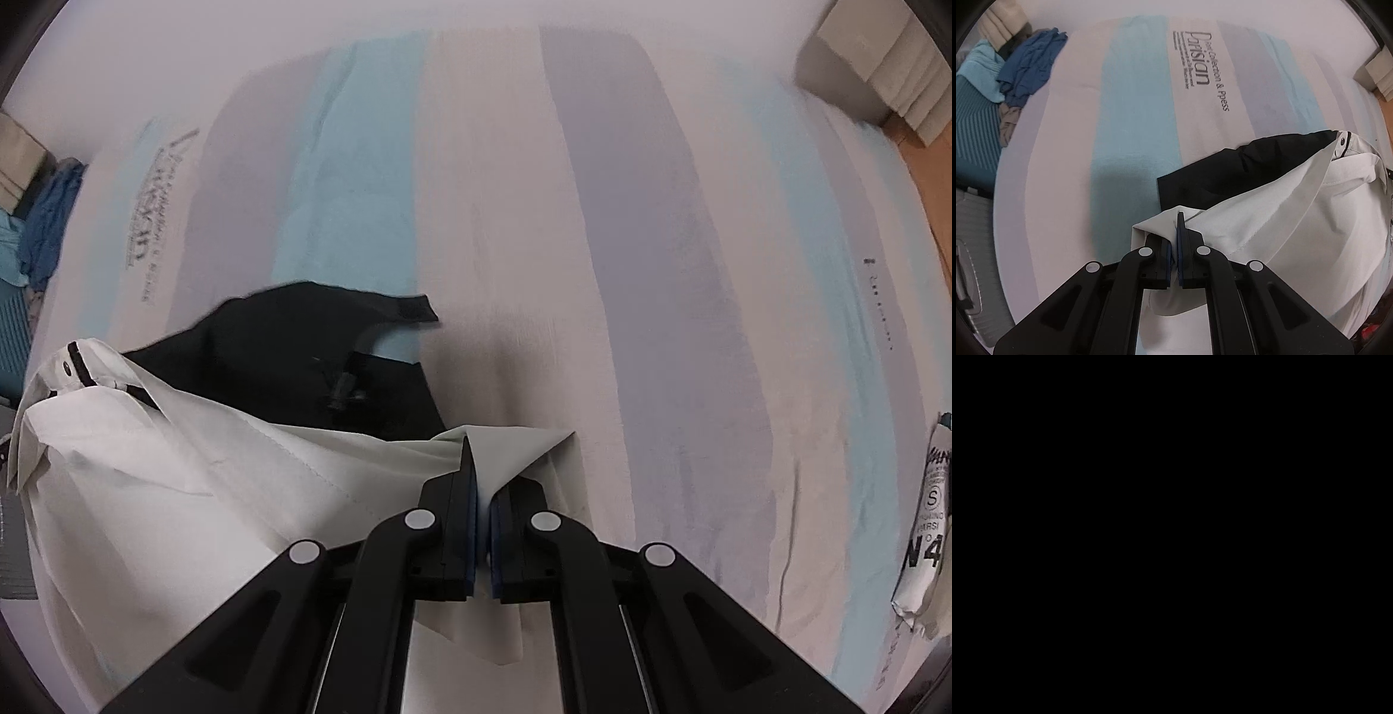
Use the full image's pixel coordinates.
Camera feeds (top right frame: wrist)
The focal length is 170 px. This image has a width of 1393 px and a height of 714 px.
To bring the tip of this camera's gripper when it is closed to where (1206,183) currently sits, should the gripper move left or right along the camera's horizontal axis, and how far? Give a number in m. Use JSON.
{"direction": "right", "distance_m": 0.044}

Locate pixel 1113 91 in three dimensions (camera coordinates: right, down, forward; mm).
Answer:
(-114, -170, 275)

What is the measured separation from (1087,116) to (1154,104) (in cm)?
12.4

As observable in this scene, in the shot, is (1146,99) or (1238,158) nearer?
(1238,158)

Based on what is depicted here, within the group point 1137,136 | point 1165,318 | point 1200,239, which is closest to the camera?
point 1200,239

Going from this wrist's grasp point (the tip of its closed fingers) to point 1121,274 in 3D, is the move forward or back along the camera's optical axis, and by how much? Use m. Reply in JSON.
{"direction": "back", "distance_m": 0.074}

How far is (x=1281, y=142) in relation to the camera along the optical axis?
0.21 m

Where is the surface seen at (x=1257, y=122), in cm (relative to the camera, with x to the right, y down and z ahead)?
(15.4, -10.8, 27.3)

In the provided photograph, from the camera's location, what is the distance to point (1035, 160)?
23.9 centimetres

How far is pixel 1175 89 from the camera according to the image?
280 millimetres

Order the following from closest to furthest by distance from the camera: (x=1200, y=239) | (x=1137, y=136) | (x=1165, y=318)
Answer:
(x=1200, y=239)
(x=1165, y=318)
(x=1137, y=136)

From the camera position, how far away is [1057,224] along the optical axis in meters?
0.21

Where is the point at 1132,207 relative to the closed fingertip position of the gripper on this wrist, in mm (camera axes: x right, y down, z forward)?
(-56, 1, 96)

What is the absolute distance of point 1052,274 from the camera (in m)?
0.19

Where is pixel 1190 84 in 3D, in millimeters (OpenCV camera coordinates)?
(33, -184, 283)

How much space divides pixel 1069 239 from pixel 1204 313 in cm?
22.1

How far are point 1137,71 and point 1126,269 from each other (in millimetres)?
342

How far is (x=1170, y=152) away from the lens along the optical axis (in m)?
0.26

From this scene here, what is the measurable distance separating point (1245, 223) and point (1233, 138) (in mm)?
189

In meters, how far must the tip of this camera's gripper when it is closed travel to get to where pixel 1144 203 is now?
0.10

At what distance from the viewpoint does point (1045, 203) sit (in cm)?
22.0

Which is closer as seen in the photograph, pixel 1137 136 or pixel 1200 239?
pixel 1200 239

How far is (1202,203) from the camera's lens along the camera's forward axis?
0.21 m

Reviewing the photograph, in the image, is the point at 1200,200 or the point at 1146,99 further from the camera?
the point at 1146,99

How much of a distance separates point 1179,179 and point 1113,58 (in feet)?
1.01

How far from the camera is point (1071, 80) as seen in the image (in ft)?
0.90

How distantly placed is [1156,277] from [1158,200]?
168mm
